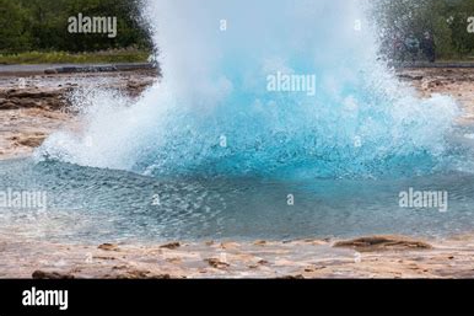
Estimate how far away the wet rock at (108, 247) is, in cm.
780.5
